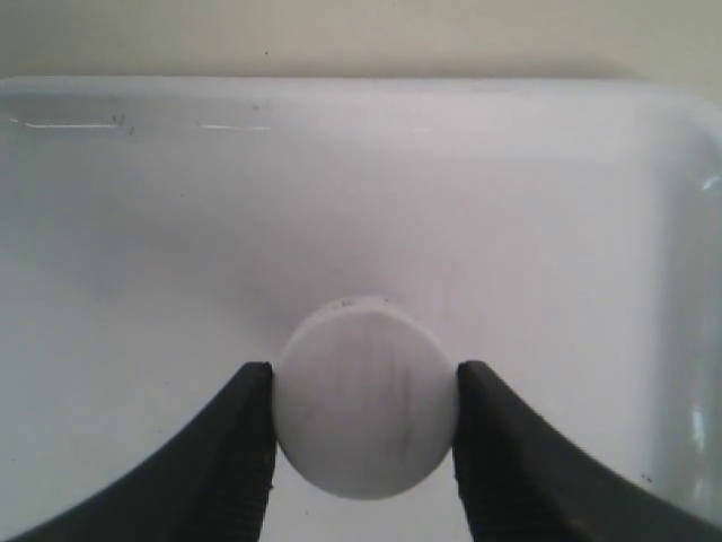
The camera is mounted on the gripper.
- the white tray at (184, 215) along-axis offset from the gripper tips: 0.078 meters
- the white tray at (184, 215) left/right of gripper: left
